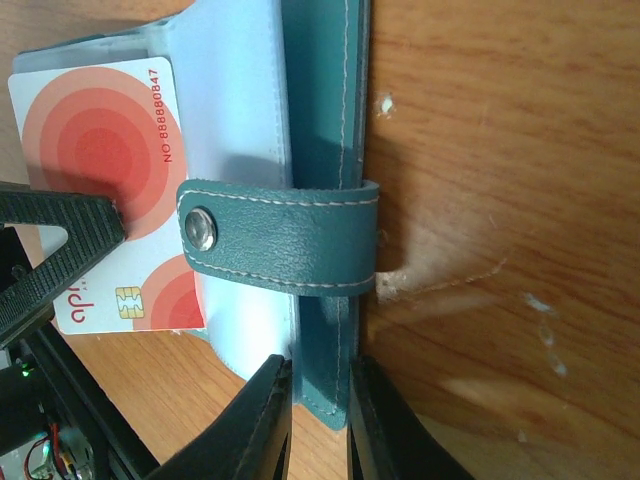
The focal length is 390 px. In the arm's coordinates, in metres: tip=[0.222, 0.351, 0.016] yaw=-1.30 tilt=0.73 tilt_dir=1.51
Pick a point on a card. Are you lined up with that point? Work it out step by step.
Card: pixel (98, 125)
Spot straight below the gripper: (325, 371)
Offset right in the picture ≈ -0.078 m
Offset up in the picture ≈ 0.060 m
Picture right, in the arm's axes = (cos(yaw), sin(yaw)) = (cos(-1.30), sin(-1.30)) = (0.267, -0.964)
Picture up, in the arm's axes = (-sin(yaw), cos(yaw)) = (0.964, 0.267)
Move = offset right × picture right + offset up × picture up = -0.078 × (0.267, -0.964) + 0.060 × (0.964, 0.267) = (0.037, 0.091) m
Target = tip + move = (0.222, 0.351) + (0.037, 0.091) = (0.259, 0.442) m
Distance to move = √(0.037² + 0.091²) = 0.098 m
Lined up (within 0.02 m)? 0.098 ≥ 0.02, so no
